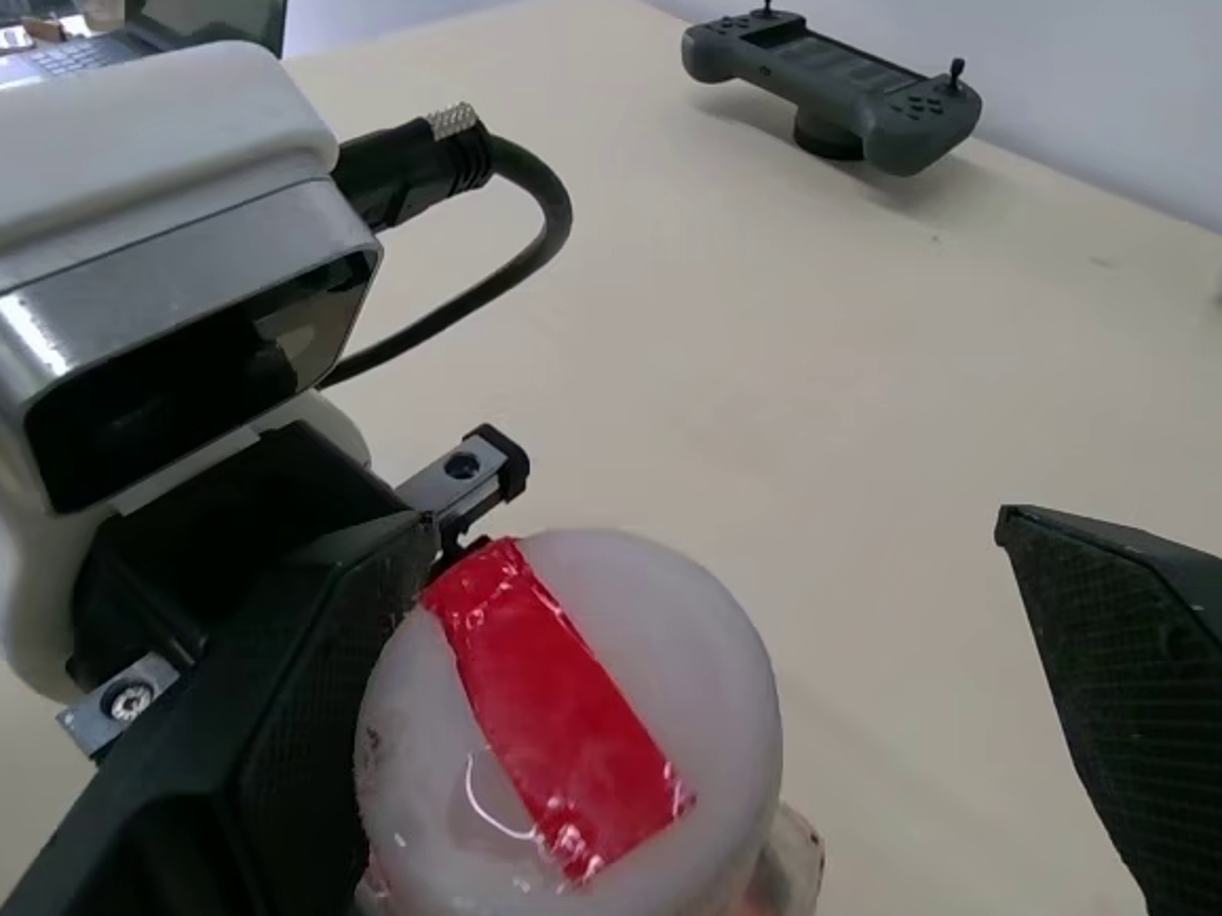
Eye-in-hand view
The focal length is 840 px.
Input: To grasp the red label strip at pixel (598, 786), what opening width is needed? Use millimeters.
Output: I'd say 13 millimeters.
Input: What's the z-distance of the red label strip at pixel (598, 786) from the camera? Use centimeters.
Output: 7.9 centimeters or so.
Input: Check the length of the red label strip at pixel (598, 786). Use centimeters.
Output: 3.4 centimeters.
